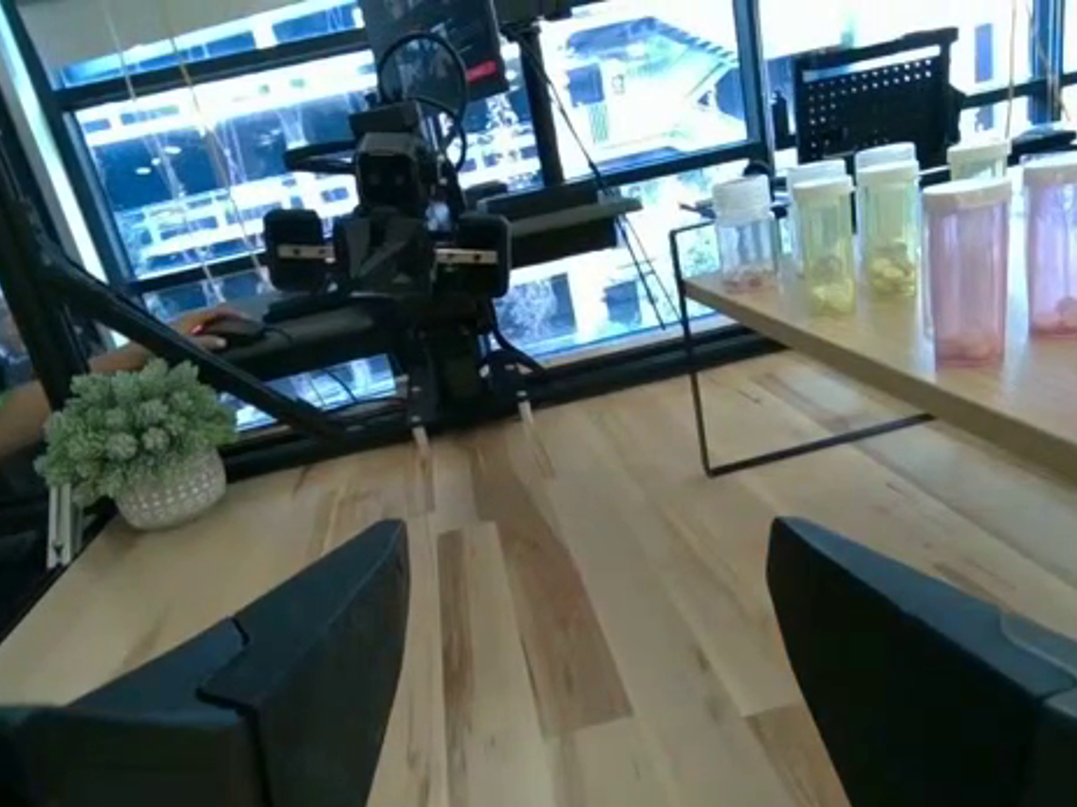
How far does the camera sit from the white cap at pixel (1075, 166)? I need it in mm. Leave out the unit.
251
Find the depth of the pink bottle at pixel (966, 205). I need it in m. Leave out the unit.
0.248
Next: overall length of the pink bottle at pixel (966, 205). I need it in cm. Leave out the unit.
6.4
